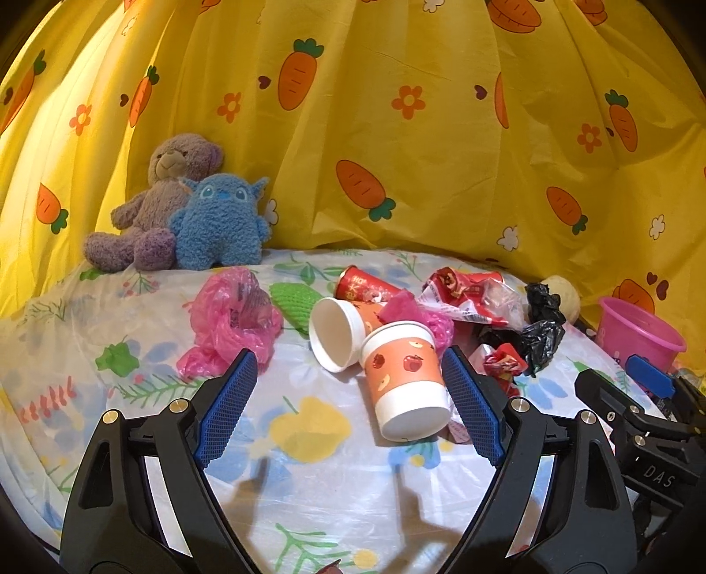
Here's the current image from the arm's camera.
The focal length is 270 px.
From the table seen at (308,494) to the red cup seen at (366,285) it is 9.3 inches.
Measured from the camera, the closer of the red cup seen at (366,285) and the orange apple-print cup seen at (403,379) is the orange apple-print cup.
The distance from the camera to the table seen at (308,494) is 5.2 inches.
Relative to the camera, point (260,69) sits at a depth of 15.9 inches.
Point (226,229) lies at roughly 17.2 inches from the camera.
Taking depth into account, point (208,245) and the orange apple-print cup seen at (403,379) are 15.8 inches apart.
Of point (321,229) and point (451,303), the one farther from the camera is point (321,229).
The camera sees point (208,245) at a depth of 16.7 inches.
